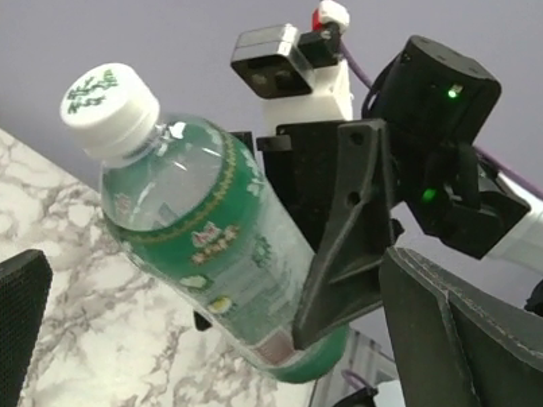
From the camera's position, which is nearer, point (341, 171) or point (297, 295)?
point (297, 295)

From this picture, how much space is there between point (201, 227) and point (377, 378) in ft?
2.601

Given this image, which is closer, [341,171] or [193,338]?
[341,171]

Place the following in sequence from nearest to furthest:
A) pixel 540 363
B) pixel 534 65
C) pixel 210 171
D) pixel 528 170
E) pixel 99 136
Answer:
pixel 540 363, pixel 99 136, pixel 210 171, pixel 534 65, pixel 528 170

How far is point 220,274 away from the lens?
0.233 metres

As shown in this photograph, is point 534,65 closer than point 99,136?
No

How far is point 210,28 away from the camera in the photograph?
839 mm

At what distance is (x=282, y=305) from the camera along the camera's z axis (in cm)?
27.4

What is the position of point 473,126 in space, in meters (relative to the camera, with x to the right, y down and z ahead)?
(0.138, -0.053, 0.406)

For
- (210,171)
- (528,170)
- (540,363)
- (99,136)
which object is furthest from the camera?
(528,170)

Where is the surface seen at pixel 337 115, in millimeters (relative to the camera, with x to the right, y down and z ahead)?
(39, -53, 349)

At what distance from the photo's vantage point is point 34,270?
13.7cm

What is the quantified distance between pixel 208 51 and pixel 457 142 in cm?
53.0

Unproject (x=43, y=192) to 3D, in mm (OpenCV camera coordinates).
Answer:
(-353, -18, 884)

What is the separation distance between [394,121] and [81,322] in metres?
0.509

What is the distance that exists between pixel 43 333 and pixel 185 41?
17.89 inches

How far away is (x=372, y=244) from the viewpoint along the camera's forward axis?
32.7 cm

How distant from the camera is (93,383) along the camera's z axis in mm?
676

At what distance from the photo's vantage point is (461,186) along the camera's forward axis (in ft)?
1.372

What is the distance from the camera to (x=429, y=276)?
121 mm

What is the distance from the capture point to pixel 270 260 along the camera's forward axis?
9.89 inches

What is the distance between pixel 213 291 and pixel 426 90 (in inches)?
8.57

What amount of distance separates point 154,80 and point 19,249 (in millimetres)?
324
